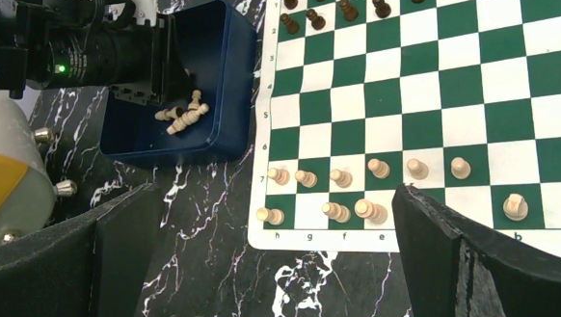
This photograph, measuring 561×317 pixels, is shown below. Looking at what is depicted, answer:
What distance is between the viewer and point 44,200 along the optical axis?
0.578 metres

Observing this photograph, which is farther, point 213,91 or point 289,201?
point 213,91

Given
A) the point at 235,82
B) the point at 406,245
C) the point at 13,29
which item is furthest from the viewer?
the point at 235,82

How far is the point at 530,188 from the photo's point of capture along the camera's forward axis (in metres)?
0.329

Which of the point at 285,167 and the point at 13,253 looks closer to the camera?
the point at 13,253

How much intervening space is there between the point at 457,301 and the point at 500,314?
0.020 metres

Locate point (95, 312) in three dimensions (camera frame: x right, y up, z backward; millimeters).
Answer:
(-45, -38, -105)

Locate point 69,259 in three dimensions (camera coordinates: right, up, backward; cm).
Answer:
(-4.6, -2.2, -9.3)

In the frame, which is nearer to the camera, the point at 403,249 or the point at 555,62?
the point at 403,249

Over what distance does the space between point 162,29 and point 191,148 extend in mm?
129

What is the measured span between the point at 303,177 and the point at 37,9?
270 mm

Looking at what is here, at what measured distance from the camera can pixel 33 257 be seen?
0.273ft

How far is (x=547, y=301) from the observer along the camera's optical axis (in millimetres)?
60

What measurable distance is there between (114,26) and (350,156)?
10.74 inches

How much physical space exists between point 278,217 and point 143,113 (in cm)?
26.9

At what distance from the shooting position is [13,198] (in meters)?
0.540

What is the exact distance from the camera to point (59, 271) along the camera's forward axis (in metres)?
0.088

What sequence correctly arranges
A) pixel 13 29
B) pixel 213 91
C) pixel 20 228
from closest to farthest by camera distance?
pixel 13 29 < pixel 213 91 < pixel 20 228

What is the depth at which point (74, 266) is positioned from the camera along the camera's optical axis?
0.310 ft

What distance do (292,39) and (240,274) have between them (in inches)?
10.66

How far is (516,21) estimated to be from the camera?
0.365m

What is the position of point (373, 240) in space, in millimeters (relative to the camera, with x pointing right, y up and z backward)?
(86, -75, -384)

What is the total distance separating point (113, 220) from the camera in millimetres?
114
